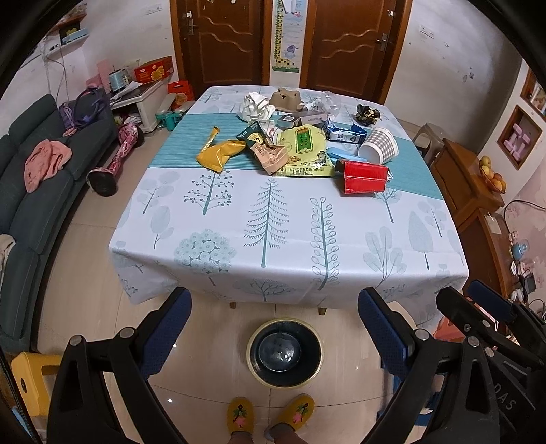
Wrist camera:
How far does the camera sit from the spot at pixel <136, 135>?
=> 1.336 m.
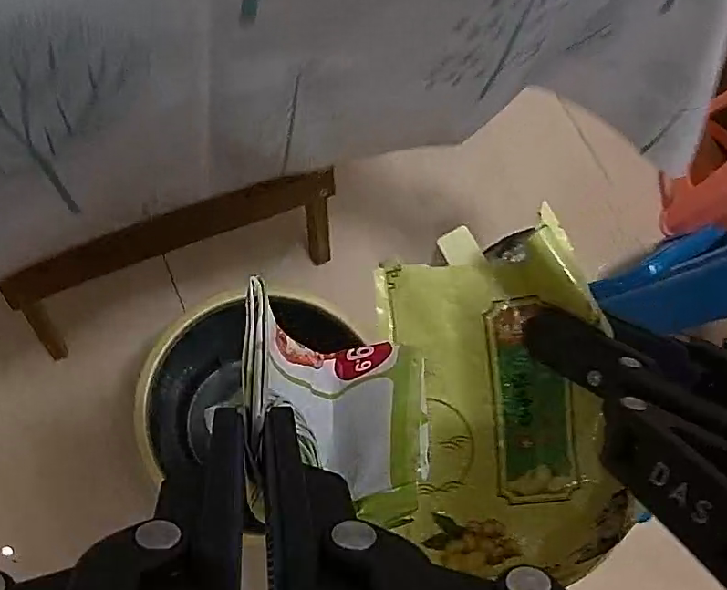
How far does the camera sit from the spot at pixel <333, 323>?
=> 0.527 m.
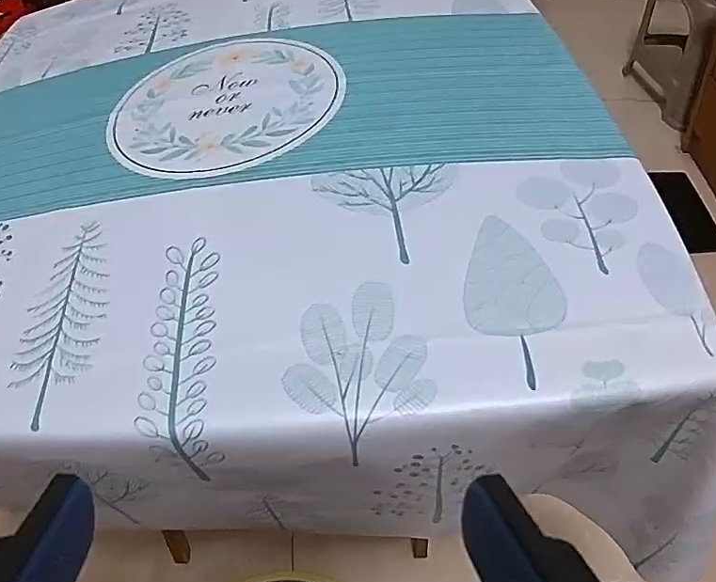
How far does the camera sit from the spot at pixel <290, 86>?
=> 0.451 m.
